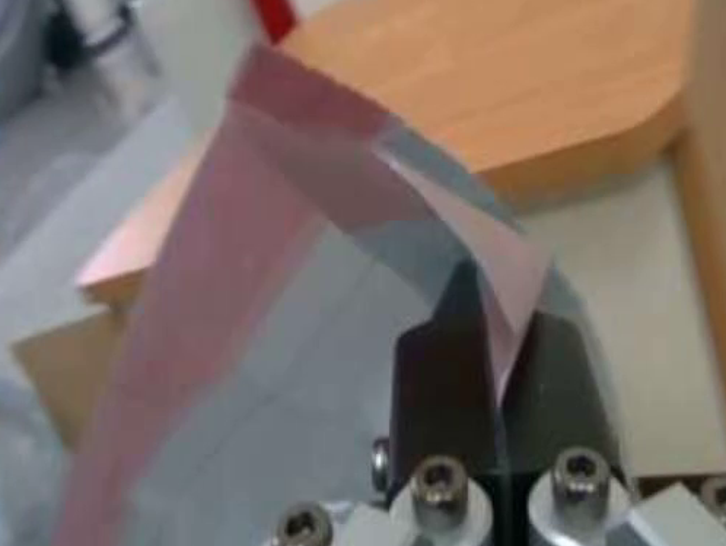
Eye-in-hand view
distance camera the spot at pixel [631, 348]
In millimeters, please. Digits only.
356
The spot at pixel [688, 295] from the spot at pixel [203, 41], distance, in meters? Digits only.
0.918
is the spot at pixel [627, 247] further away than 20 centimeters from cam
Yep
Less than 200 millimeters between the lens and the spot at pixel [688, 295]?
Nope
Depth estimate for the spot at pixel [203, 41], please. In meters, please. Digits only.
1.108
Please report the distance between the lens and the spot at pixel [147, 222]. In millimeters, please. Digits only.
517
